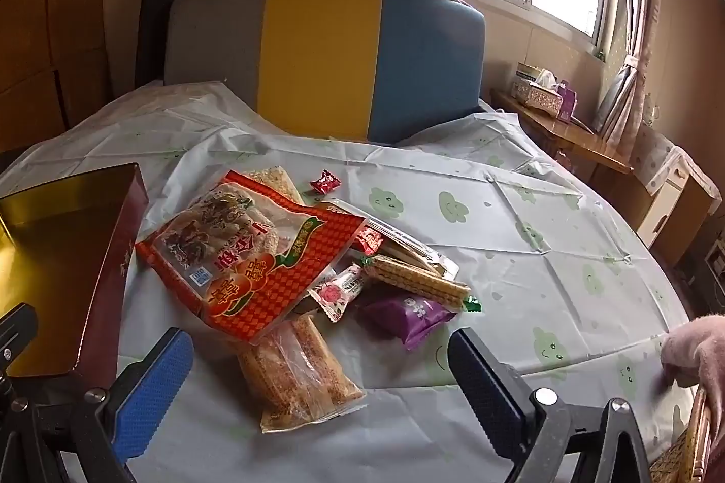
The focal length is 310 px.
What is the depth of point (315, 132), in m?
0.98
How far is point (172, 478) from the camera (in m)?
0.14
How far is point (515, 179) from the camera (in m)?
0.48
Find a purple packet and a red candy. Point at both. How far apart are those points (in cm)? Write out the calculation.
Purple packet: at (410, 316), depth: about 22.1 cm
Red candy: at (328, 181), depth: about 38.9 cm
Gap in the image plane: about 14.1 cm
Depth gap = 38.9 - 22.1 = 16.8 cm
Total distance = sqrt(gap in the image plane^2 + depth gap^2) = sqrt(14.1^2 + 16.8^2) = 21.9 cm
